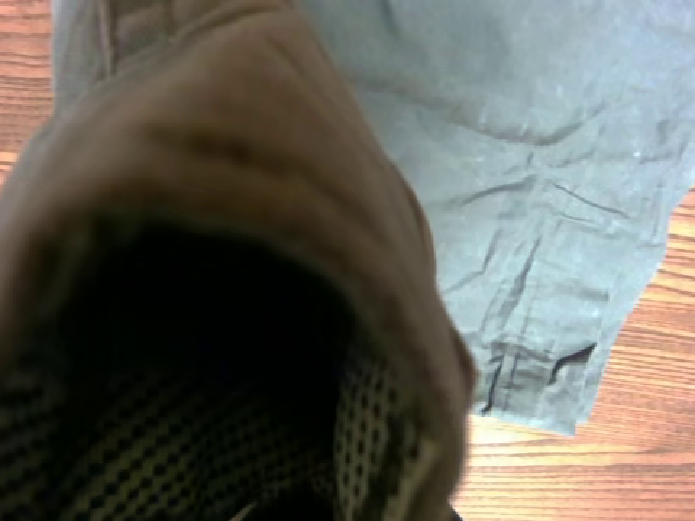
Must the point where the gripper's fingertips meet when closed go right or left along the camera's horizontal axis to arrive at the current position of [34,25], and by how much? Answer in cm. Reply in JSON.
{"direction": "left", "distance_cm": 16.2}

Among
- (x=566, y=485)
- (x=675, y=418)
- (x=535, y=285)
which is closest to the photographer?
(x=535, y=285)

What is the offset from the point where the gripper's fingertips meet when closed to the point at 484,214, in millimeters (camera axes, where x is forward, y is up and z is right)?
(169, 60, 76)

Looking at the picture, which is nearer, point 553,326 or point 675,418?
point 553,326

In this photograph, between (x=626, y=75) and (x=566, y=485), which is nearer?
(x=626, y=75)

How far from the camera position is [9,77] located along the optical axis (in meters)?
0.254

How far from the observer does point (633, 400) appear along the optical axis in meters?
0.305

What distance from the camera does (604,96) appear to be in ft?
0.771

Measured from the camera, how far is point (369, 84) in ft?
0.792

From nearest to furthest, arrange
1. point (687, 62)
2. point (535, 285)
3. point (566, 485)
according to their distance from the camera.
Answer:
1. point (687, 62)
2. point (535, 285)
3. point (566, 485)

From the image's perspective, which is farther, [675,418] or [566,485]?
[566,485]

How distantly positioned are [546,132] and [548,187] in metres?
0.030

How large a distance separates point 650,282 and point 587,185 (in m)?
0.075

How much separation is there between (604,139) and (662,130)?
29 mm

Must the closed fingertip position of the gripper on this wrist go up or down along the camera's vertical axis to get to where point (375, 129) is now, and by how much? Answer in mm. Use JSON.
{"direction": "up", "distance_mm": 104}

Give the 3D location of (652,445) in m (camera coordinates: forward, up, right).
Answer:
(0.319, -0.128, 0.212)

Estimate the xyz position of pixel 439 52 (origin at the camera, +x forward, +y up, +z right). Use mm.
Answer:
(233, 104, 46)

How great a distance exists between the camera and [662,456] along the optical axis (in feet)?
1.058

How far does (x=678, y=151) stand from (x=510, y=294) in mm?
116

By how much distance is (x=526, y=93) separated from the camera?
0.778 ft

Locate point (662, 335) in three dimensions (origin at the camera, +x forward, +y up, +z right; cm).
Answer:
(28.5, -4.6, 19.6)

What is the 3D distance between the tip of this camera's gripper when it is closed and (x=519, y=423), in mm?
263

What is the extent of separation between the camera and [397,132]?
25.0 cm

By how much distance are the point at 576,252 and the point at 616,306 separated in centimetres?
4.5

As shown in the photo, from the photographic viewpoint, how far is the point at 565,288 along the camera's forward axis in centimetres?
27.7

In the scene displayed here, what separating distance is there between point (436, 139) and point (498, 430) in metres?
0.205

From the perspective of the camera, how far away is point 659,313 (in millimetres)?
280
